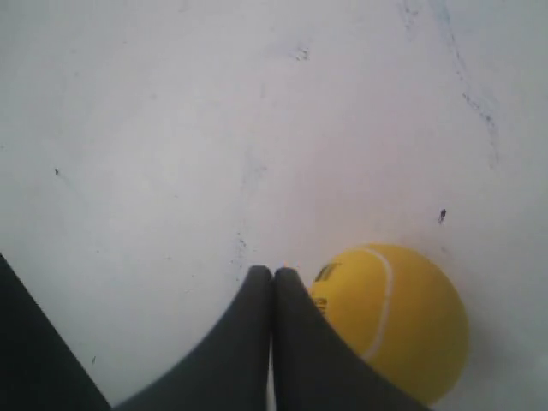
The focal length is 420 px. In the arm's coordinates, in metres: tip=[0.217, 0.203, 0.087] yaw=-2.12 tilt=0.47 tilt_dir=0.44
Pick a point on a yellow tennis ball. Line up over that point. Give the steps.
Yellow tennis ball: at (387, 300)
Where the gripper would land: (334, 243)
Error right in the picture ≈ 0.029 m
Error up in the picture ≈ -0.006 m
Picture right, in the arm's axes = (cos(yaw), sin(yaw)) = (cos(-2.12), sin(-2.12)) = (-0.522, -0.853)
Picture up, in the arm's axes = (-sin(yaw), cos(yaw)) = (0.853, -0.522)
Move = error right × picture right + error up × picture up = 0.029 × (-0.522, -0.853) + (-0.006) × (0.853, -0.522) = (-0.020, -0.022) m
Goal = tip + move = (0.217, 0.203) + (-0.020, -0.022) = (0.197, 0.181) m
Distance to move = √((-0.020)² + (-0.022)²) = 0.030 m
Lined up to begin with (within 0.02 m)? 0.030 ≥ 0.02, so no
